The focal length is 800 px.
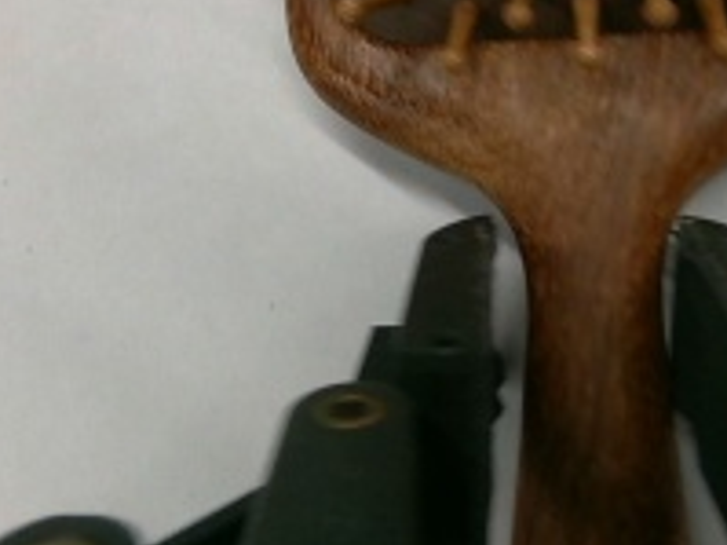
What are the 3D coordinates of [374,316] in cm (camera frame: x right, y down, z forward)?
(0.2, 0.6, 12.0)

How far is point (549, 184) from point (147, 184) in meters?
0.07

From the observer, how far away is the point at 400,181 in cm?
12.1

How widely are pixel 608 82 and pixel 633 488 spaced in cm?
4.6

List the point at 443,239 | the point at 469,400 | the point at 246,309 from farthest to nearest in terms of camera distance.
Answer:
the point at 246,309, the point at 443,239, the point at 469,400

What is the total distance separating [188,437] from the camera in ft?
0.41

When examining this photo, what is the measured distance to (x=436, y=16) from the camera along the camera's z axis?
94 millimetres

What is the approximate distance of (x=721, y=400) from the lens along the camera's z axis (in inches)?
2.92

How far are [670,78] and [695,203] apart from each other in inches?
0.83

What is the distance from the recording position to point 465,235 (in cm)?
9.3

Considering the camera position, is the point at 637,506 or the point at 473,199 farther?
the point at 473,199

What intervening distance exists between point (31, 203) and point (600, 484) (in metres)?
0.10

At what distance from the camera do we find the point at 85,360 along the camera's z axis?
131 mm

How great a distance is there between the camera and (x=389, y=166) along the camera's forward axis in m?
0.12

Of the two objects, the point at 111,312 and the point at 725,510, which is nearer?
the point at 725,510

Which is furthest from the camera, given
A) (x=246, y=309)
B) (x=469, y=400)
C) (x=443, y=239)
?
(x=246, y=309)

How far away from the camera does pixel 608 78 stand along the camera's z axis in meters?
0.09

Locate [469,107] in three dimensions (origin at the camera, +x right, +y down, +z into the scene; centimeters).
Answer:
(1.3, -1.9, 9.2)

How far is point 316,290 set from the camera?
0.12 m

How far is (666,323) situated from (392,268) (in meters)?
0.04

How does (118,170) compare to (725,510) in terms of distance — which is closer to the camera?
(725,510)

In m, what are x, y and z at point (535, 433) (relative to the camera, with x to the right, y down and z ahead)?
(0.019, 0.018, 0.088)
